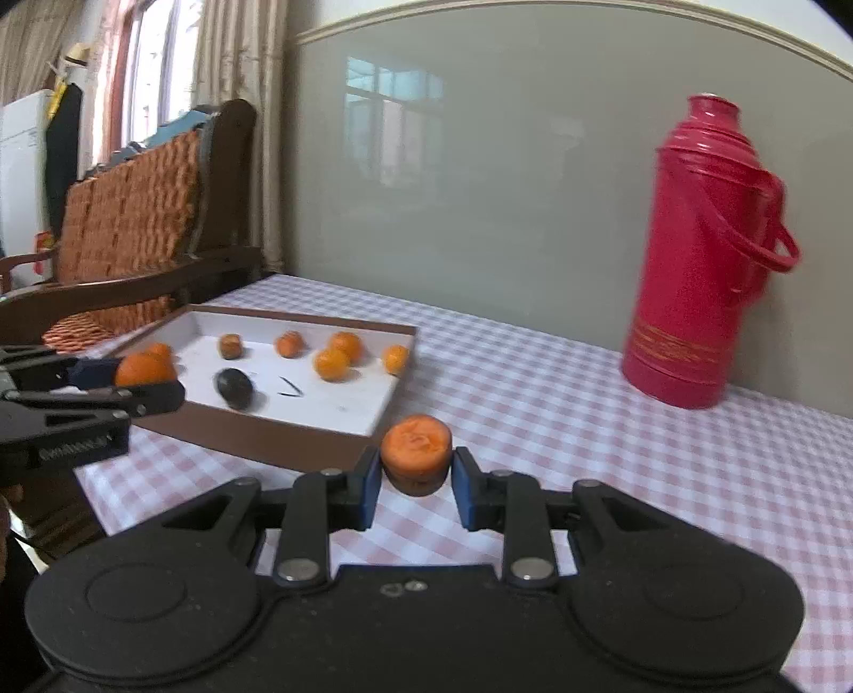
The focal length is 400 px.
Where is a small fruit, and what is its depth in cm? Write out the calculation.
Position in the image: (330, 362)
Edges: (313, 361), (349, 367)
Size in the image = sqrt((349 - 313)^2 + (367 - 361)^2) = 36 px
Actual size ≈ 3.8 cm
Depth = focal length * actual size / size in the image = 400 * 3.8 / 36 = 42.2 cm
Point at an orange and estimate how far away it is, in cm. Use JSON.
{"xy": [137, 369], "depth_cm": 19.2}
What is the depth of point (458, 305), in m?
0.678
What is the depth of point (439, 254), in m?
0.663
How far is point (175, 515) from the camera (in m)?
0.069
